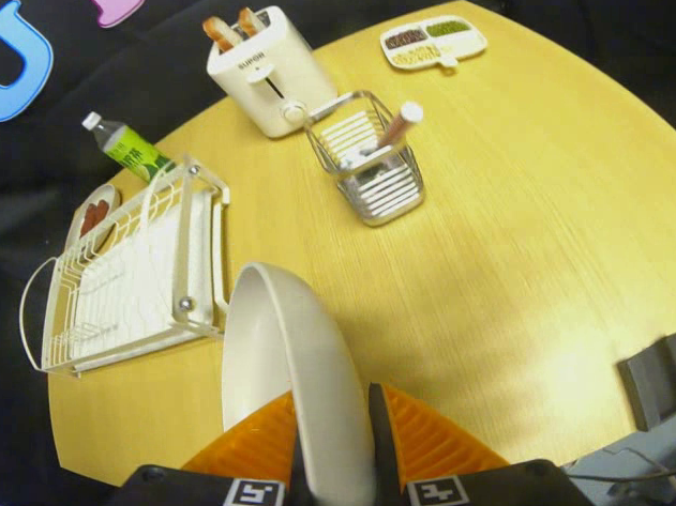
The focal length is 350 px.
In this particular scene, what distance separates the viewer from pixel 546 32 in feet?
1.952

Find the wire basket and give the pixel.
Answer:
(371, 156)

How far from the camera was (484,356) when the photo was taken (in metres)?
0.239

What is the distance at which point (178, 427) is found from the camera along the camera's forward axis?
333mm

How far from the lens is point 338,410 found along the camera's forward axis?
0.317 ft

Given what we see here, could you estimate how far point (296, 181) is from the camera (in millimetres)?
421

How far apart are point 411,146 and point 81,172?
0.850 meters

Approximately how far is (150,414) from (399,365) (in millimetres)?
333

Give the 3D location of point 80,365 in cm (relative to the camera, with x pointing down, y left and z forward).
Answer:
(21.4, 42.9, 43.8)

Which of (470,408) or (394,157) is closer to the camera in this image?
(470,408)

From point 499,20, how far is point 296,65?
0.374 meters

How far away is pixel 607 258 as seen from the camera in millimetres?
223

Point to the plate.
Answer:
[295,387]

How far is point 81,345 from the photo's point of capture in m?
0.471

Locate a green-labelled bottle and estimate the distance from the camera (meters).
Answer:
[128,148], 0.463 meters

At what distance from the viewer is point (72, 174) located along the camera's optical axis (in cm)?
71.7

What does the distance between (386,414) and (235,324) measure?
0.489 feet

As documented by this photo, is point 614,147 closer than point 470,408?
No

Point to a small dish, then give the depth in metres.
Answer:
[95,214], 0.635 metres

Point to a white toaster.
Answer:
(269, 71)

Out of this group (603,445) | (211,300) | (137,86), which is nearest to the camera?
(603,445)

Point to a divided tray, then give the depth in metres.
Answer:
(433, 41), 0.424 metres

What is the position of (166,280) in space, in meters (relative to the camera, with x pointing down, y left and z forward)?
(0.043, 0.229, 0.430)
